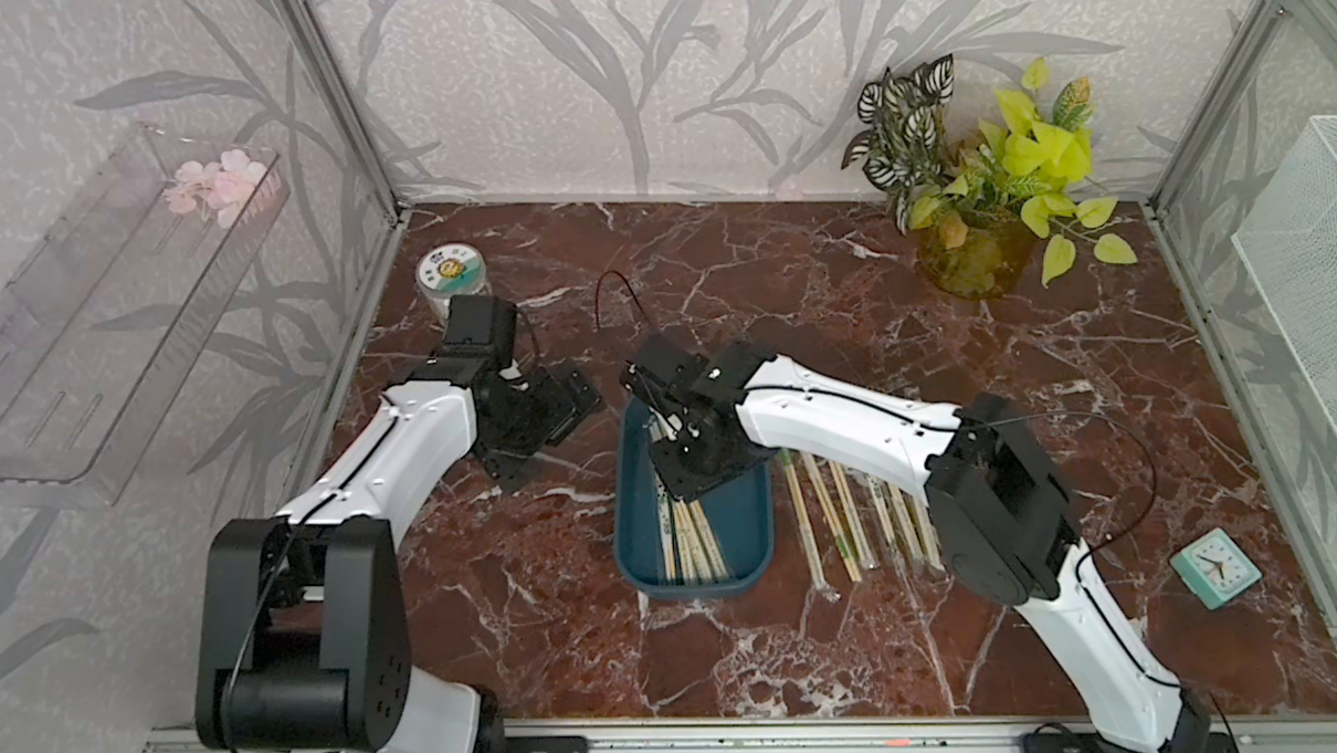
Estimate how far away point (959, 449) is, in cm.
58.1
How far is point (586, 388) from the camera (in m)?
0.827
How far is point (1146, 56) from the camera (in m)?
1.090
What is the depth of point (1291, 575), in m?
0.877
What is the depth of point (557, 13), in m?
1.030
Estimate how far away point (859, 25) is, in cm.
105.2
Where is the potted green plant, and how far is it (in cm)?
(971, 202), 98.1 cm
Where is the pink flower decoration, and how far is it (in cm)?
(233, 185), 77.2 cm
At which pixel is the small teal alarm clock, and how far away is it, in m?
(1212, 564), 0.860 m
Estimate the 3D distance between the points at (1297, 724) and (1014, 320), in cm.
51.3
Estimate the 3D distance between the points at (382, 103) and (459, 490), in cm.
54.7
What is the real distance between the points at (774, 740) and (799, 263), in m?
0.597
